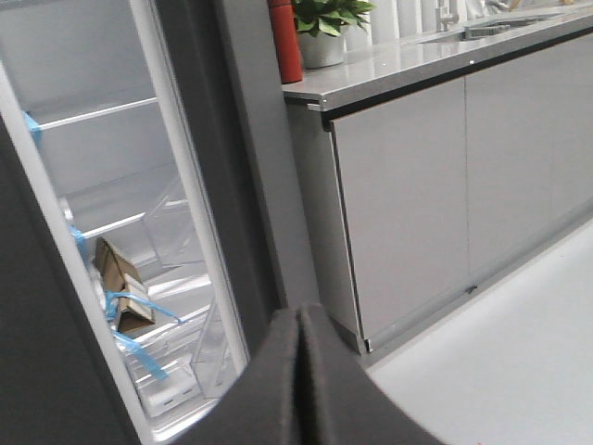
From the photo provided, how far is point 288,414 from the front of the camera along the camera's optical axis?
0.228ft

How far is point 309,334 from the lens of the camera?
0.314ft

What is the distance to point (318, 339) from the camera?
93 millimetres

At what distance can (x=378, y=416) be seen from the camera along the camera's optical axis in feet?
0.222

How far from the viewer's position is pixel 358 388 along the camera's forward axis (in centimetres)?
7.6

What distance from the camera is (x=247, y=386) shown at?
0.255ft

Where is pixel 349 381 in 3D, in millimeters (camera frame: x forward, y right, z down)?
(78, 10, 29)

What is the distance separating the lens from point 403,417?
68 mm

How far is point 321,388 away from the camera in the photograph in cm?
7.7

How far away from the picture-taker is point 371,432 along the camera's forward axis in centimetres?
6.3

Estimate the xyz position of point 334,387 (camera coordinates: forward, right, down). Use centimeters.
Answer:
(7.6, 0.7, 2.9)
